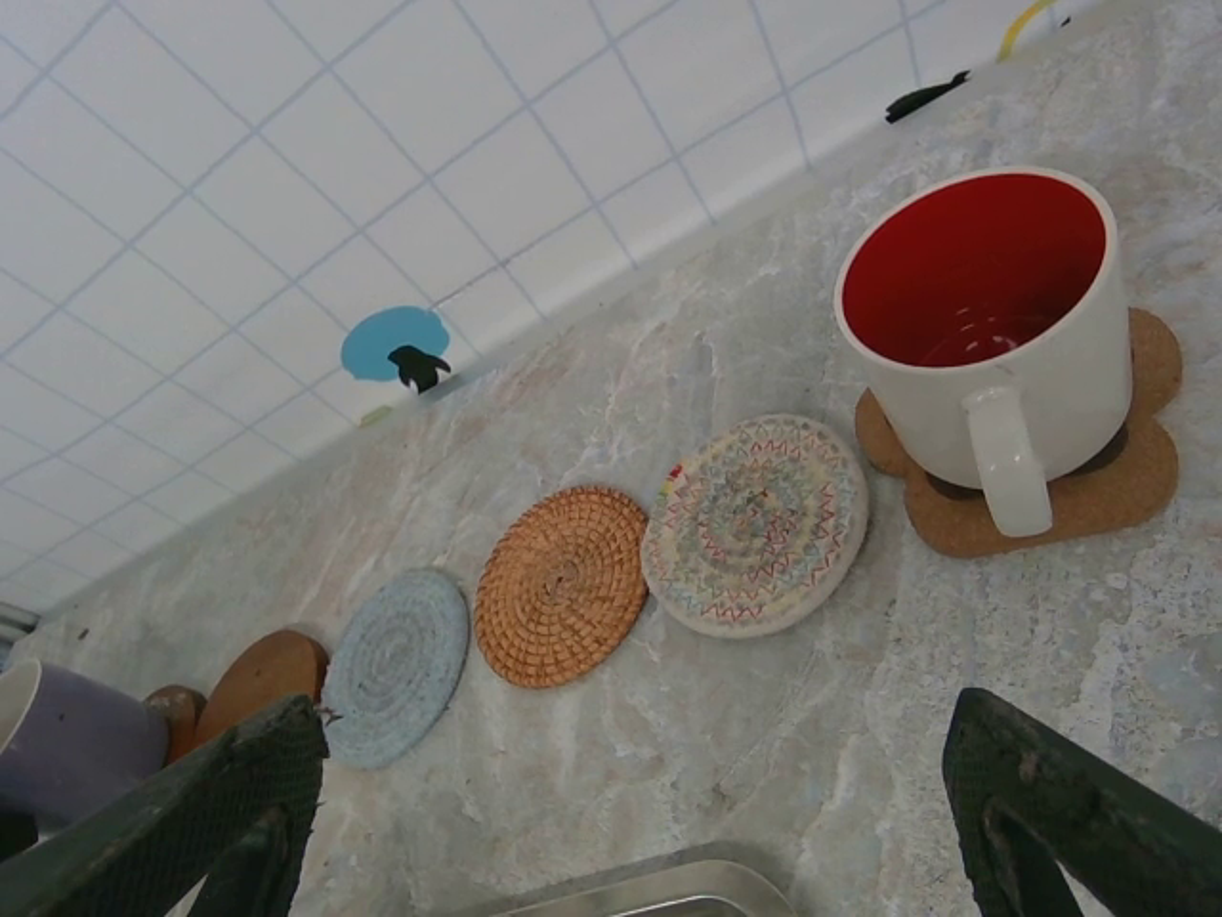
(1) Hey, how wide's the multicolour coaster at pixel (755, 528)?
Solution: Approx. 0.105m.
(2) Which is nearer in depth, the multicolour coaster at pixel (755, 528) or the cork coaster at pixel (1127, 478)?
Solution: The cork coaster.
(3) Straight-line distance, the multicolour coaster at pixel (755, 528) to the cork coaster at pixel (1127, 478)?
Solution: Approx. 0.138m.
